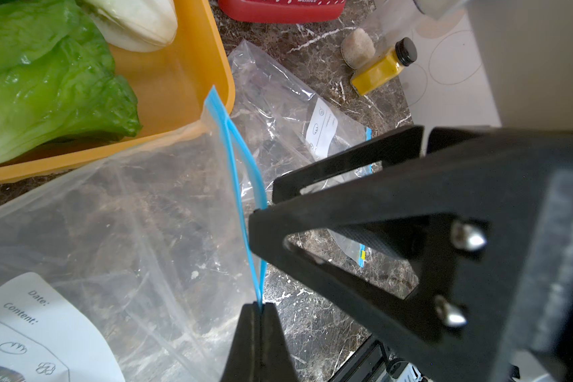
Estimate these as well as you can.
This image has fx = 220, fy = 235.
Give the fingertip-relative position of the red dotted toaster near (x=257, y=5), gripper frame. -> 0.0 inches left; 6.4 inches up; 13.4 inches forward
What is the forward (approach-axis) distance from the jaw tips to the yellow tray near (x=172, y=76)? -> approximately 9.8 inches
Determine the left-right offset of the yellow tray from the fingertips. -> 4.2 inches left
In the gripper frame, how far must I translate up or down so I'm aligned with the yellow tray? -> 3.1 inches up
